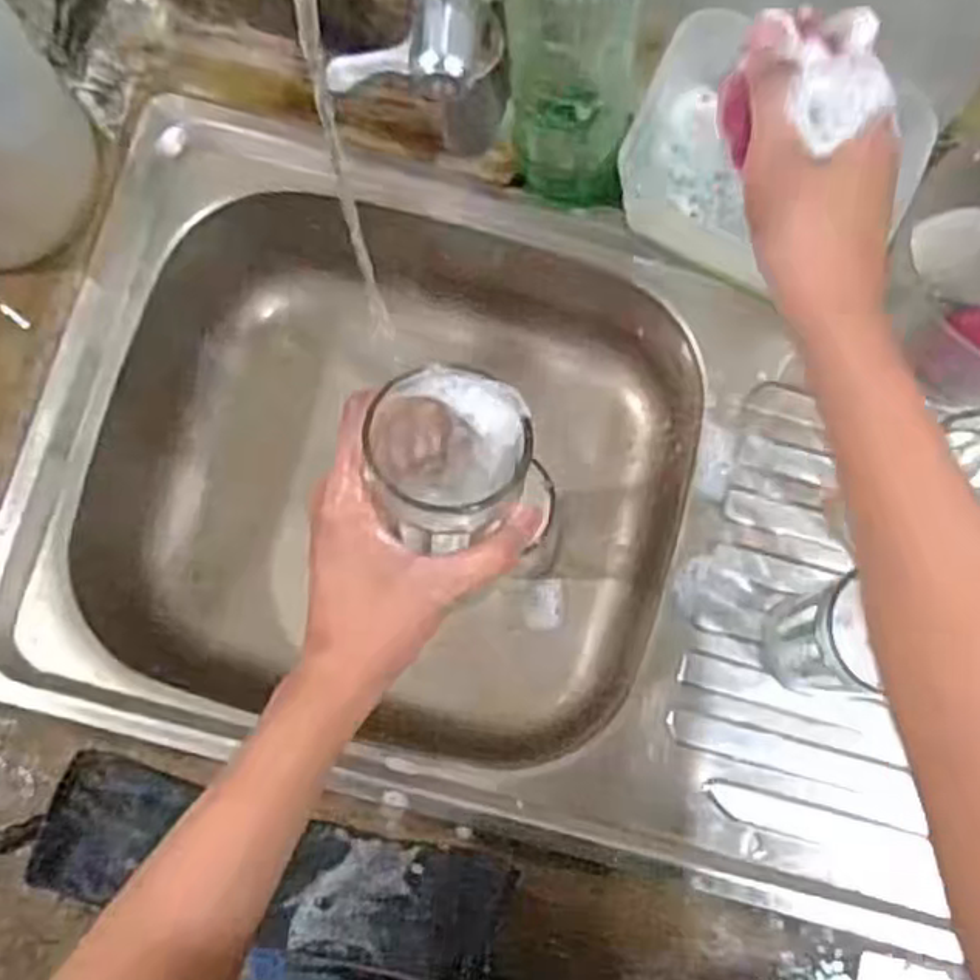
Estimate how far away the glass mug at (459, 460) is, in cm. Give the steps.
Endpoints: (447, 366), (447, 555)
Real size ≈ 8.9 cm
Apparent size = 555 - 366 = 189 px
Focal length ≈ 970 px
Distance from the camera = focal length · real size / apparent size = 970 · 8.9 / 189 = 45.7 cm
